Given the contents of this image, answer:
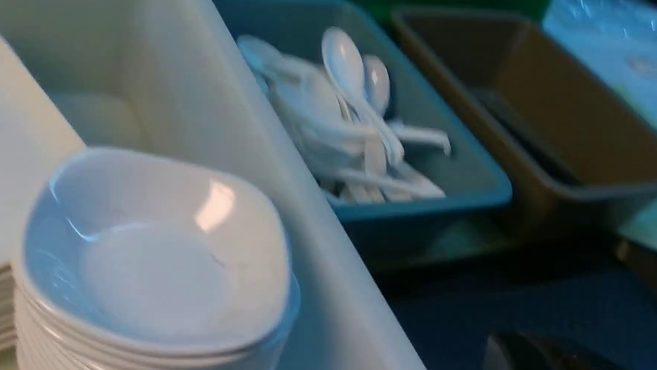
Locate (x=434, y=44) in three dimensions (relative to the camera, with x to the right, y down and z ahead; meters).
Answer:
(0.120, -0.161, 0.789)

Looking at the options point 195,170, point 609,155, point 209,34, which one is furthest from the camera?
point 609,155

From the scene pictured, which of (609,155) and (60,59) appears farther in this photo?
(609,155)

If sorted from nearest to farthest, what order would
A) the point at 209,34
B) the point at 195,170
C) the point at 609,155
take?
the point at 195,170, the point at 209,34, the point at 609,155

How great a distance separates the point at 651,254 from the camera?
0.66 metres

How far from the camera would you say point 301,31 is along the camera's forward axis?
27.02 inches

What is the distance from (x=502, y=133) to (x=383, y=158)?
0.14 metres

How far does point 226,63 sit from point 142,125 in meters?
0.16

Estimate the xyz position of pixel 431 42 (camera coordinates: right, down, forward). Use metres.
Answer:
(0.117, -0.162, 0.783)

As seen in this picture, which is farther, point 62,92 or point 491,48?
point 491,48

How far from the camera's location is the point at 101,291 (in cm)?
30.7

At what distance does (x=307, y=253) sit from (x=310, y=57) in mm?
370

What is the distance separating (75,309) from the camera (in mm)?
289

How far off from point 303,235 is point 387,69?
316 millimetres

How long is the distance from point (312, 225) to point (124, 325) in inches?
5.05

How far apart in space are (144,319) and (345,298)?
0.10 metres

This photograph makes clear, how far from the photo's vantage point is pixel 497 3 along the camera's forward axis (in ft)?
2.77

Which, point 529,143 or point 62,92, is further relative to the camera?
point 529,143

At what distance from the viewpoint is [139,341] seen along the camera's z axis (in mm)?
269

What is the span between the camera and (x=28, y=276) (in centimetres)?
28.0

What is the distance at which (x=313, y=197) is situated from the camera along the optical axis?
404mm

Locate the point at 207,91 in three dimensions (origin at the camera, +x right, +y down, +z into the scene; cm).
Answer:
(-8.7, -6.7, 47.8)

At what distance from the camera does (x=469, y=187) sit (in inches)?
22.74
